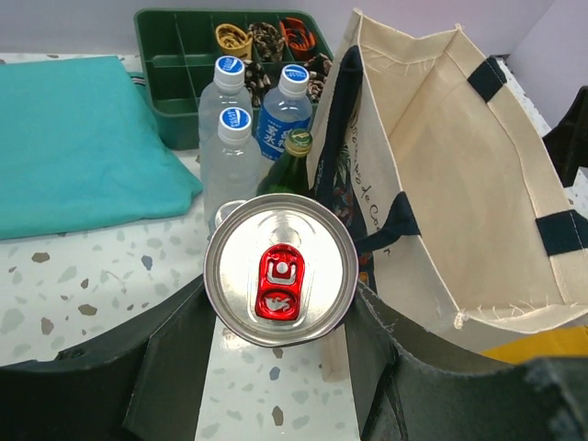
3 cm: is the silver-tab can located at <280, 259> wider than that?
Yep

How far away does the green bottle sit from the point where this was shot in cm? Use a full sentence.
Seen from the camera, the green bottle lies at a depth of 40.3 cm.

Looking at this photo, what's the depth of the bag located at <434, 156> in cm? Use a full sentence.
The distance between the camera and the bag located at <434, 156> comes out to 45.4 cm.

